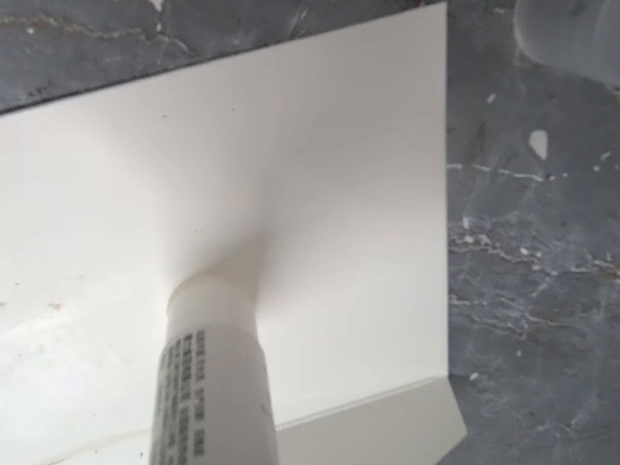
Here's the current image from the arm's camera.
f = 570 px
From the lens, the white glue stick at [211, 434] is about 98 mm away.
Looking through the camera, the translucent cap at [606, 16] is about 124 mm away.
Of the two, pixel [78, 135] and pixel [369, 344], the one nearest the camera is pixel [78, 135].
